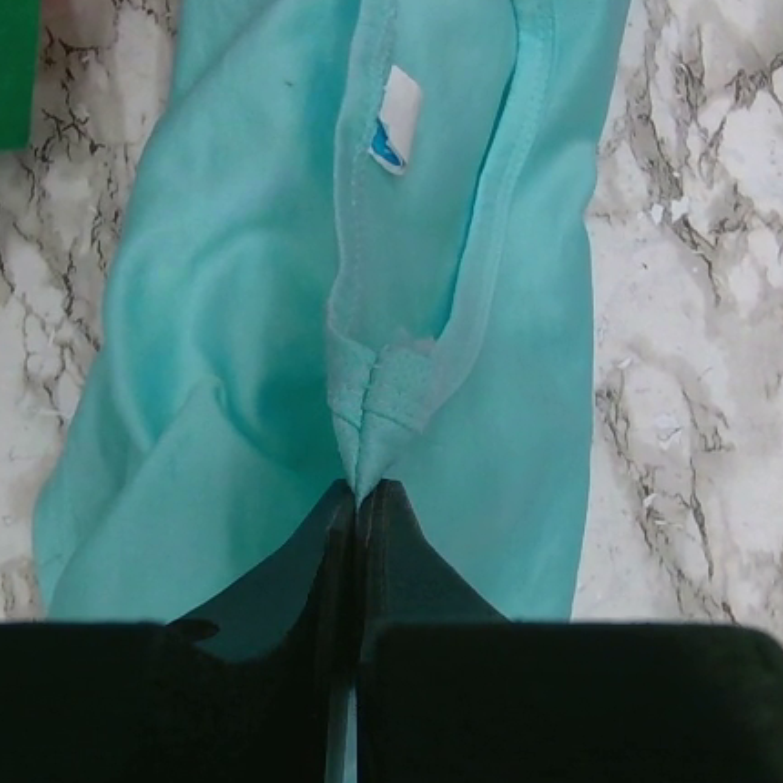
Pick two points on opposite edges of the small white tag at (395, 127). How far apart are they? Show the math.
True span ≈ 3.0 cm
Endpoints: (386, 168), (408, 78)
Span in pixels = √((408 − 386)² + (168 − 78)²) = 93 px
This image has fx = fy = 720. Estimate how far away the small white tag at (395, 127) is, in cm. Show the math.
Distance from the camera = focal length × true span / span in pixels = 720 × 3.0 / 93 = 23.2 cm
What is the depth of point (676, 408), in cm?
28.8
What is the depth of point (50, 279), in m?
0.262
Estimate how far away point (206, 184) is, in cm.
22.2
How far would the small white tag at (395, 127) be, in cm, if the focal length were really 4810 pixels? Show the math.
Distance from the camera = focal length × true span / span in pixels = 4810 × 3.0 / 93 = 155.2 cm
